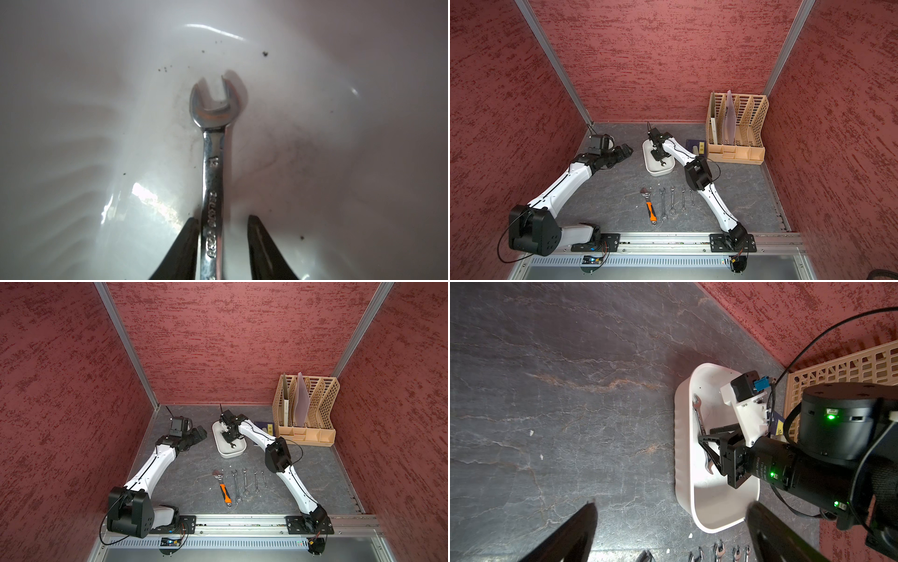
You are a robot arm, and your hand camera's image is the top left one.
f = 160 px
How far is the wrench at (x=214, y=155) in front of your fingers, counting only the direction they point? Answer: 0.009 m along the approach axis.
